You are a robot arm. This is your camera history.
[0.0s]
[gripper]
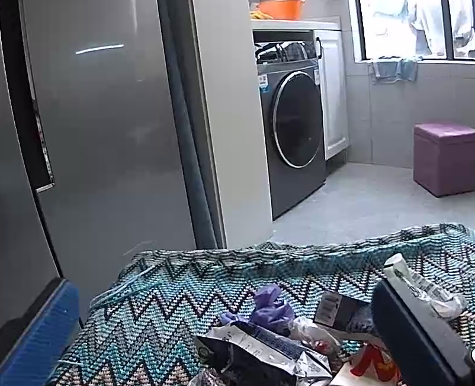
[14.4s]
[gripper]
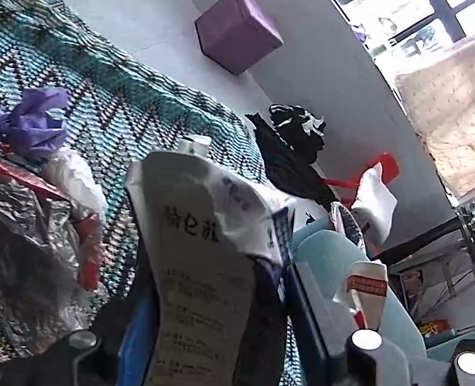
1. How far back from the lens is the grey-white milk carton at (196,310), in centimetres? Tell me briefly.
Somewhere near 10.2 centimeters.
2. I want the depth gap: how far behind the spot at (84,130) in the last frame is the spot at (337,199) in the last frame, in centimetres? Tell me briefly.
By about 194.5 centimeters.
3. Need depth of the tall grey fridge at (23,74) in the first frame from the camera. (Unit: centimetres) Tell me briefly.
Roughly 76.6 centimeters.
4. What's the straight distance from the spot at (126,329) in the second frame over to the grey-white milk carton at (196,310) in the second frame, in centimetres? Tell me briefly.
Just about 2.4 centimeters.
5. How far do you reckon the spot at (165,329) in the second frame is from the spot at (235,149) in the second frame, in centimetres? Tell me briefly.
45.5 centimeters
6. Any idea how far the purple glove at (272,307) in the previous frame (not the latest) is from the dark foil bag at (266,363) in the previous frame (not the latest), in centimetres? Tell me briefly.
roughly 10.2 centimeters
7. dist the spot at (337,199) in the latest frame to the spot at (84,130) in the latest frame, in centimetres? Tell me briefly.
That's roughly 209.9 centimeters.
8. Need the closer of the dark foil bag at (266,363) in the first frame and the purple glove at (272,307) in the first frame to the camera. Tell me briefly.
The nearer one is the dark foil bag.
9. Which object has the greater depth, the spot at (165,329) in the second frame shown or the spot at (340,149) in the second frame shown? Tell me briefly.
I'd go with the spot at (340,149) in the second frame shown.
